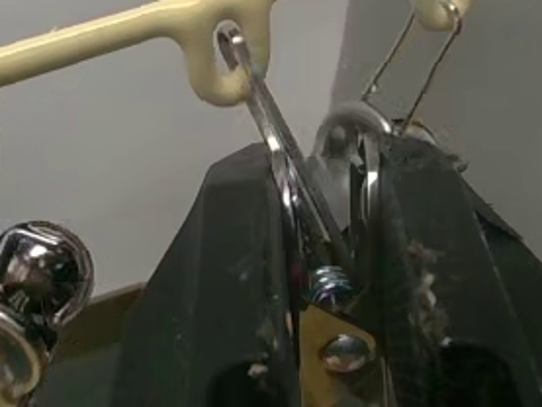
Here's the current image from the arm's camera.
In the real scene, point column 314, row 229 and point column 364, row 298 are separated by 10 mm, point to point.
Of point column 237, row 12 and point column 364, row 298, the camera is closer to point column 364, row 298.
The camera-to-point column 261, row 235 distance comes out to 78 mm.
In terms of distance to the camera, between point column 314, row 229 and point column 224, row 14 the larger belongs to point column 224, row 14.
